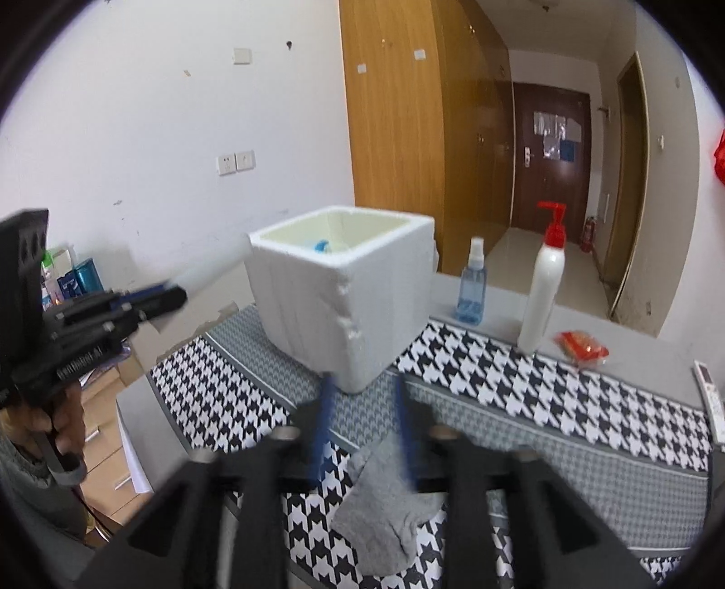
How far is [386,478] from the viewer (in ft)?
0.708

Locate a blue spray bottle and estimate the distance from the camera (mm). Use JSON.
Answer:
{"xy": [471, 290], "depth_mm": 380}

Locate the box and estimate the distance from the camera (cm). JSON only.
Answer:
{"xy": [317, 308], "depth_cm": 25.9}

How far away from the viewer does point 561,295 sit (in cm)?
181.5

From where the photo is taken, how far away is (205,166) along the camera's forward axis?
0.876 metres

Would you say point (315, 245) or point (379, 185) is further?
point (379, 185)

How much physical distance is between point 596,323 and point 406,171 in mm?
1262

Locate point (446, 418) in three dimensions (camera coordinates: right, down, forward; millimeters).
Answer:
(88, 116, 266)

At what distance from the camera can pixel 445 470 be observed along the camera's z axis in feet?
0.210

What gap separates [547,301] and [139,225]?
1.177 m

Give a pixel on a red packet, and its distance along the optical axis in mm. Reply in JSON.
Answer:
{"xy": [582, 346], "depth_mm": 295}

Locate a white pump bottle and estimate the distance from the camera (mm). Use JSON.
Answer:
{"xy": [543, 290], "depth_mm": 280}

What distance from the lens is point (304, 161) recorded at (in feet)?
4.103

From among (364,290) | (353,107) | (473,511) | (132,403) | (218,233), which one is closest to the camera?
(473,511)

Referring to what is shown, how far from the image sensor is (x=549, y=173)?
2610mm

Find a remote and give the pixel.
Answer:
(708, 398)

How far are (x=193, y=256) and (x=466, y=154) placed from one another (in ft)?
5.162

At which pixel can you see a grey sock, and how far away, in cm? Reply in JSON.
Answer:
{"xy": [384, 512], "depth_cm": 18.7}

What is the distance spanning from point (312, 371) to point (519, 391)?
25.6 cm

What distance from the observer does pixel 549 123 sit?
2.253 meters

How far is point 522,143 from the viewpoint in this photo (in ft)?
8.645

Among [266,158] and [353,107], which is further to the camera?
[353,107]

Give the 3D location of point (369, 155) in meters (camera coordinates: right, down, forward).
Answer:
(0.041, -0.882, 1.424)
